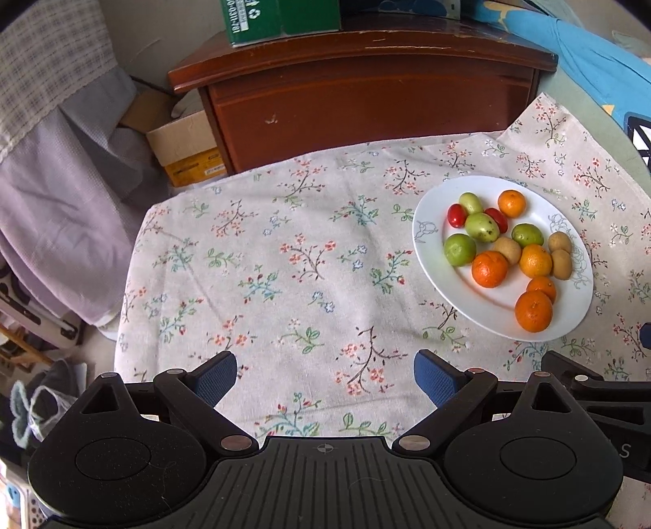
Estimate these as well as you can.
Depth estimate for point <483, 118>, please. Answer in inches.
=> The range from the camera to point <483, 118> is 13.5 inches.
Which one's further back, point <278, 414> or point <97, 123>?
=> From the camera's viewpoint, the farther of point <278, 414> and point <97, 123> is point <97, 123>.
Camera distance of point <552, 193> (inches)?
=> In this image, the depth of point <552, 193> is roughly 11.8 inches.
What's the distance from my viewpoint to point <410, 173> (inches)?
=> As far as I can tell, point <410, 173> is 13.0 inches from the camera.
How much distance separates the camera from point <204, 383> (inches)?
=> The distance from the camera to point <204, 383> is 4.1 inches.
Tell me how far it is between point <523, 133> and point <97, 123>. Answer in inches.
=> The distance of point <523, 133> from point <97, 123> is about 25.0 inches.
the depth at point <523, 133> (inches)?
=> Point <523, 133> lies at roughly 13.1 inches from the camera.
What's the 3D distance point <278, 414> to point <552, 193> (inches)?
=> A string stretched from point <278, 414> to point <552, 193> would measure 15.8 inches.
